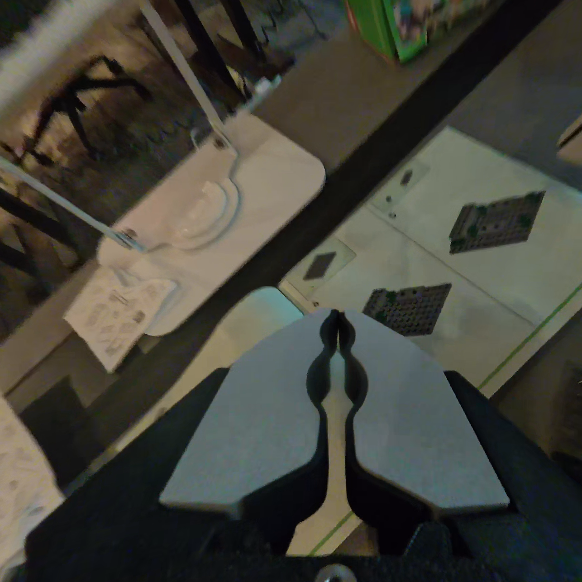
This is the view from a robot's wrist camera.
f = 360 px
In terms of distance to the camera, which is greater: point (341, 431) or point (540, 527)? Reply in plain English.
I'd go with point (341, 431).
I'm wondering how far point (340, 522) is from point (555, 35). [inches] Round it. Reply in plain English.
approx 17 inches
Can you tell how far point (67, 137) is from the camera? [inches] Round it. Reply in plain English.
Looks like 88 inches.
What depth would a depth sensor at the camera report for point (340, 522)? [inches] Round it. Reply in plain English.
8 inches.
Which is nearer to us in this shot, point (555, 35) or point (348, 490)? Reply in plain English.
point (348, 490)
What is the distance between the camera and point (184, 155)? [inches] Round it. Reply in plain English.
The depth is 68 inches.
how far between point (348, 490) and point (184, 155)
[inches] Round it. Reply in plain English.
It's about 72 inches.
